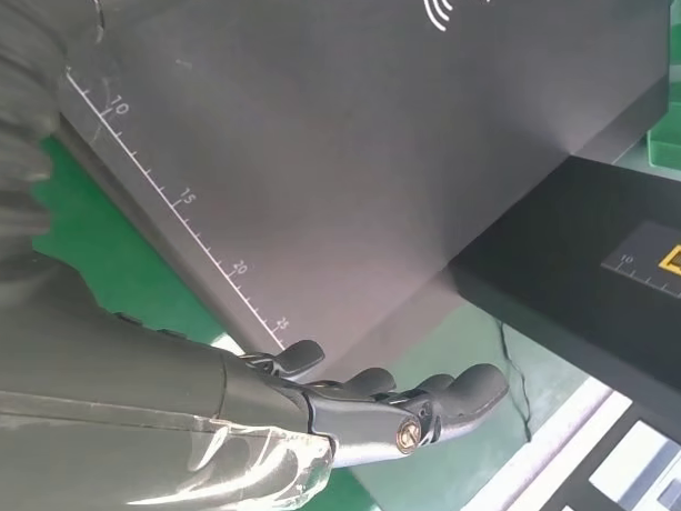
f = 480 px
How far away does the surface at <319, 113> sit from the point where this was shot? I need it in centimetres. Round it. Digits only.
21
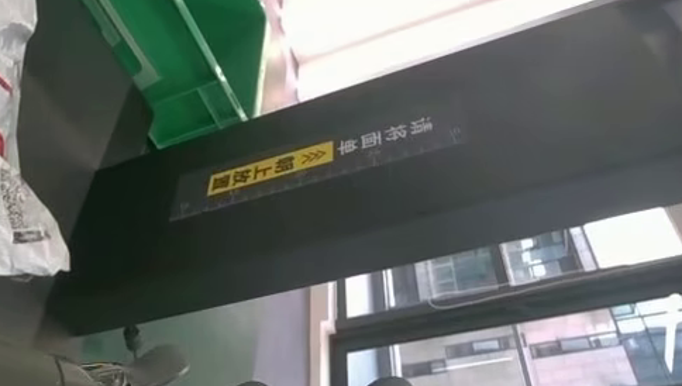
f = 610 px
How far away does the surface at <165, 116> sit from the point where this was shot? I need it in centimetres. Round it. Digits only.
52
